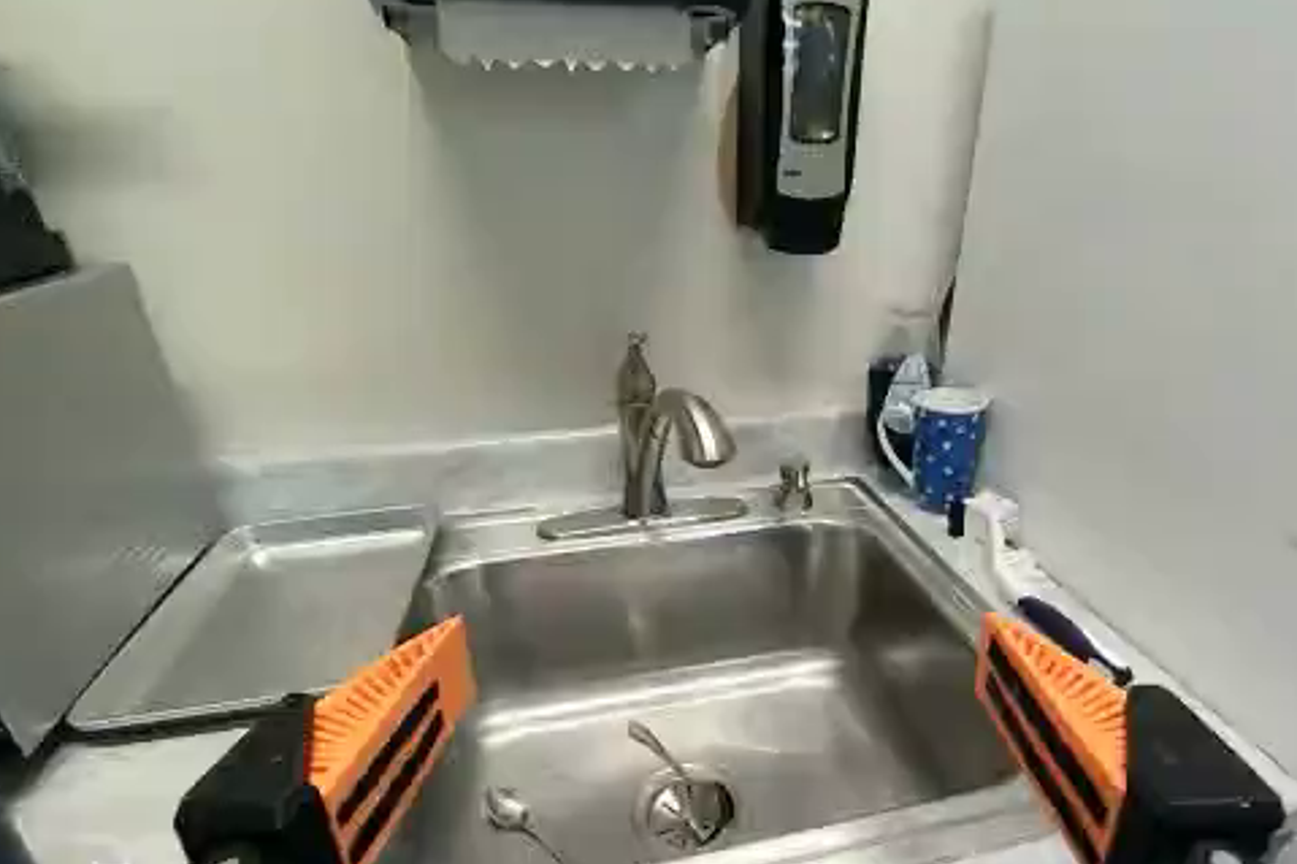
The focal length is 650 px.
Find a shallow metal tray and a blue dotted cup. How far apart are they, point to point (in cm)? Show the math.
Shallow metal tray: at (293, 602), depth ≈ 65.8 cm
Blue dotted cup: at (943, 472), depth ≈ 78.8 cm
Difference in the image plane ≈ 72.2 cm
Depth difference = 78.8 − 65.8 = 13.0 cm
Total distance = √(difference in the image plane² + depth difference²) = √(72.2² + 13.0²) = 73.4 cm
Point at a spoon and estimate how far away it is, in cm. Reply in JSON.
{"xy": [504, 805], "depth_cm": 67.5}
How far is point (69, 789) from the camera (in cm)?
45.7
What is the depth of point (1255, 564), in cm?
47.9
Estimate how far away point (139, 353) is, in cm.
61.1
